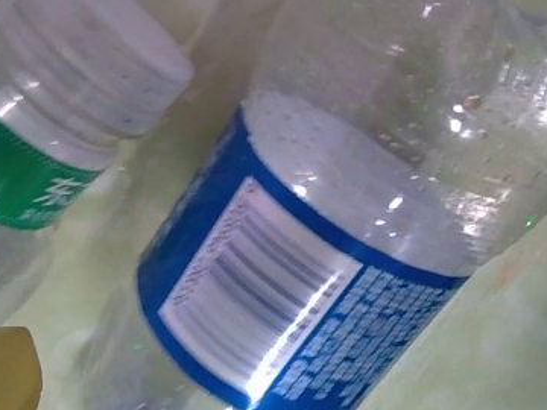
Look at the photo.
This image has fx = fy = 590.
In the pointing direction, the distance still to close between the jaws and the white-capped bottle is 3.3 cm.
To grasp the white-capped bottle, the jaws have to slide left.
